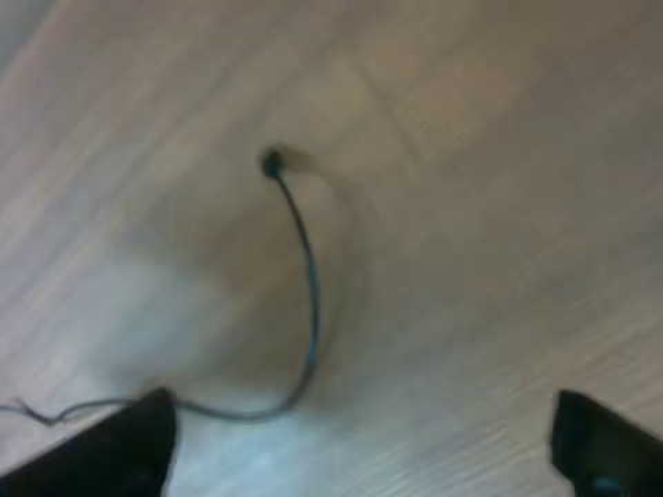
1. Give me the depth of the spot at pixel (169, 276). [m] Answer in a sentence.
From the lens, the spot at pixel (169, 276) is about 0.330 metres away.
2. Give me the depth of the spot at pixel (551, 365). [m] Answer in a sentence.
From the lens, the spot at pixel (551, 365) is about 0.200 metres away.
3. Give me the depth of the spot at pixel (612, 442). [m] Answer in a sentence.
From the lens, the spot at pixel (612, 442) is about 0.069 metres away.
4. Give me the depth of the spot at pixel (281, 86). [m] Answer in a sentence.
From the lens, the spot at pixel (281, 86) is about 0.298 metres away.
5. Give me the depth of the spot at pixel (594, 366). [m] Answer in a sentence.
From the lens, the spot at pixel (594, 366) is about 0.191 metres away.
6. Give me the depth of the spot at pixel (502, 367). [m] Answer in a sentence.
From the lens, the spot at pixel (502, 367) is about 0.211 metres away.
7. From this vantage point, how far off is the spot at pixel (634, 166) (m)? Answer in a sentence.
The camera sees the spot at pixel (634, 166) at a depth of 0.191 metres.
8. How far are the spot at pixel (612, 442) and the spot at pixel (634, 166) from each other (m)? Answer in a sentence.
The actual distance between the spot at pixel (612, 442) and the spot at pixel (634, 166) is close to 0.167 metres.
